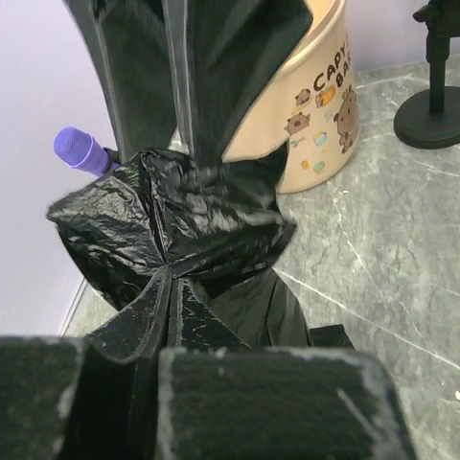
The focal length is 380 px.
Horizontally speaking, is the trash bag at (209, 222) right of the tool tip? (yes/no) Answer: Yes.
By how much should the gripper move forward to bring its tips level with the trash bag at (209, 222), in mm? Roughly is fine. Answer: 9 mm.
